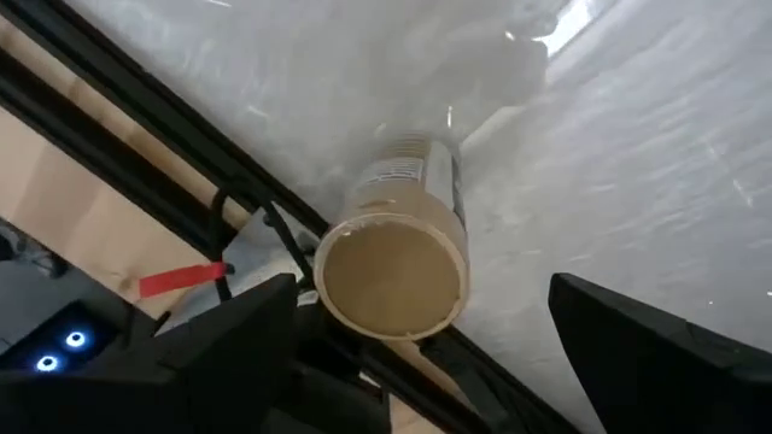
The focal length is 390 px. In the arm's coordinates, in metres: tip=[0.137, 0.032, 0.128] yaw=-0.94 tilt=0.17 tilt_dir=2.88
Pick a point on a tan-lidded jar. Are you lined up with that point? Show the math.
Tan-lidded jar: at (392, 261)
Where the gripper would land: (430, 237)
Error right in the picture ≈ -0.013 m
Error up in the picture ≈ -0.011 m
Picture right, in the arm's axes = (cos(yaw), sin(yaw)) = (cos(-0.94), sin(-0.94)) = (0.590, -0.808)
Picture up, in the arm's axes = (-sin(yaw), cos(yaw)) = (0.808, 0.590)
Move = error right × picture right + error up × picture up = -0.013 × (0.590, -0.808) + (-0.011) × (0.808, 0.590) = (-0.017, 0.004) m
Goal = tip + move = (0.137, 0.032) + (-0.017, 0.004) = (0.120, 0.036) m
Distance to move = √((-0.017)² + 0.004²) = 0.017 m
Lined up (within 0.02 m)? 0.017 < 0.02, so yes
